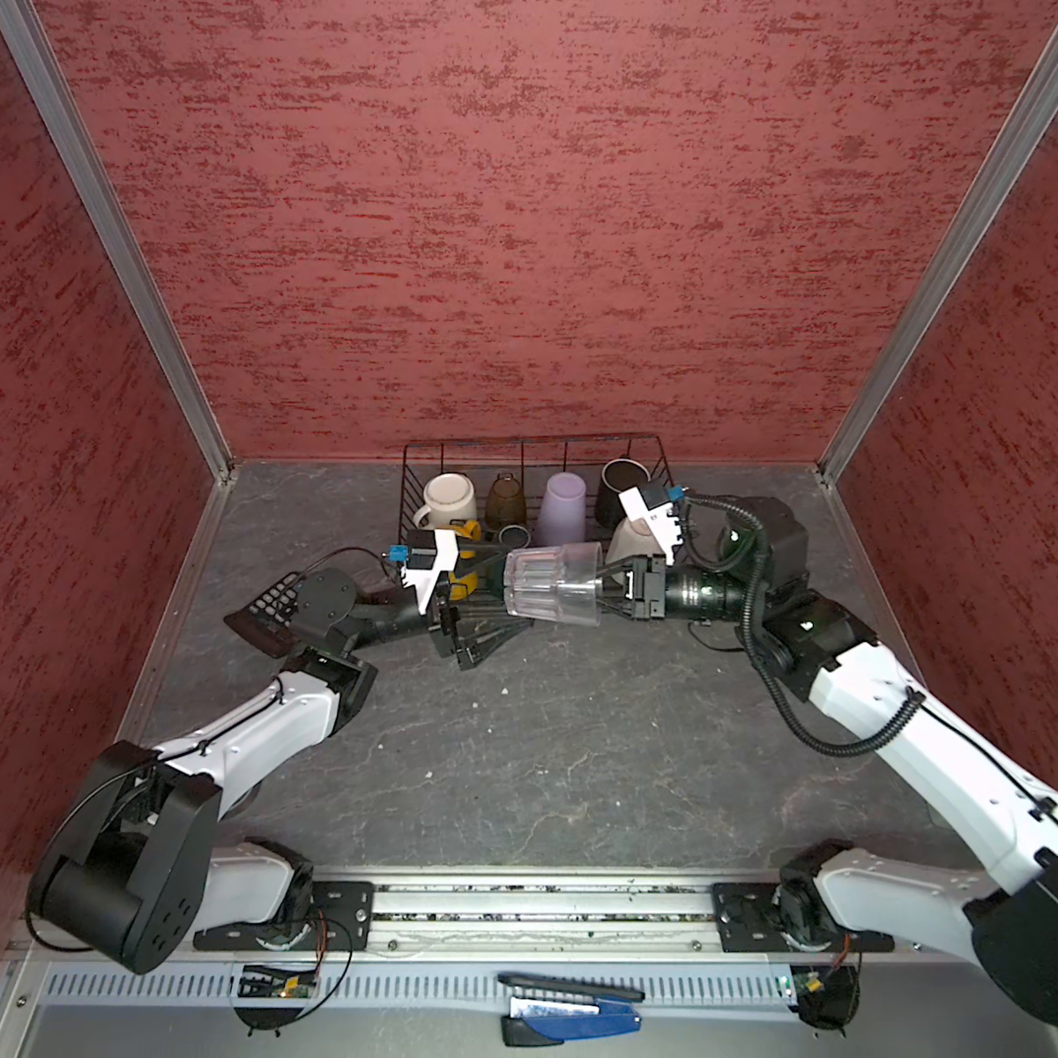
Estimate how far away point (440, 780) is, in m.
0.857
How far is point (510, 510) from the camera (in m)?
1.075
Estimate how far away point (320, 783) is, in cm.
85.5
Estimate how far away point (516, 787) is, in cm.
85.5
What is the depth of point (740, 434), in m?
1.226
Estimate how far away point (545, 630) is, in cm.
100.7
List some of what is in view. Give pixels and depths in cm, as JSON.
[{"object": "white mug red inside", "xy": [448, 498], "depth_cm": 104.6}, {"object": "olive green glass cup", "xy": [505, 500], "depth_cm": 105.4}]
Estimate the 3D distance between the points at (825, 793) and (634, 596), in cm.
46.9
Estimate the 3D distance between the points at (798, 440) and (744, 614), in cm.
79.8
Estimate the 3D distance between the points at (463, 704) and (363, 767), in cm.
16.1
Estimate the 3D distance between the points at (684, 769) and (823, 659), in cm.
41.4
